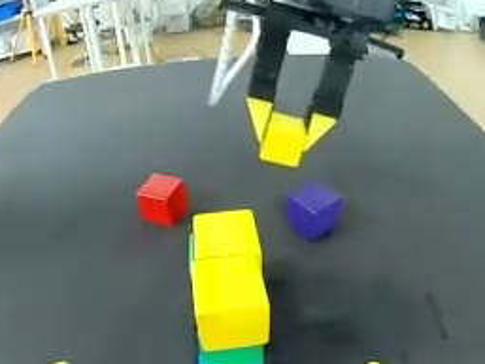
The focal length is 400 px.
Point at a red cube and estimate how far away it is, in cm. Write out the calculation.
Position in the image: (165, 204)
Edges: (138, 199), (187, 199)
Apparent span = 187 − 138 = 49 px
Real span ≈ 4.1 cm
Depth = focal length × real span / apparent span = 400 × 4.1 / 49 = 33.5 cm
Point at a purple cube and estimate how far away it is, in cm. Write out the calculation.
Position in the image: (316, 206)
Edges: (291, 223), (342, 198)
Apparent span = √((342 − 291)² + (223 − 198)²) = 57 px
Real span ≈ 4.4 cm
Depth = focal length × real span / apparent span = 400 × 4.4 / 57 = 30.9 cm
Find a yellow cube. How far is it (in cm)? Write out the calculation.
Position in the image: (231, 300)
Edges: (227, 256), (234, 347)
Apparent span = √((234 − 227)² + (347 − 256)²) = 91 px
Real span ≈ 4.0 cm
Depth = focal length × real span / apparent span = 400 × 4.0 / 91 = 17.6 cm
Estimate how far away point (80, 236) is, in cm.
32.7
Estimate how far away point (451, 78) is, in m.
2.534
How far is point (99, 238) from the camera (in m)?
0.324
